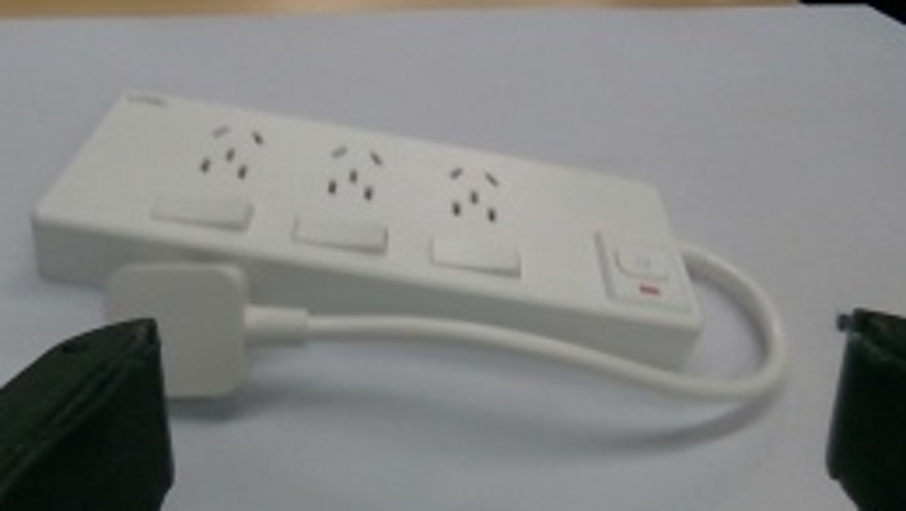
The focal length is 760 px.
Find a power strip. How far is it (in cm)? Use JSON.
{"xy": [379, 225], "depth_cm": 24.9}
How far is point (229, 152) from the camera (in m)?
0.27
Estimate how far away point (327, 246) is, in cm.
23.9
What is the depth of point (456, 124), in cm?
36.5
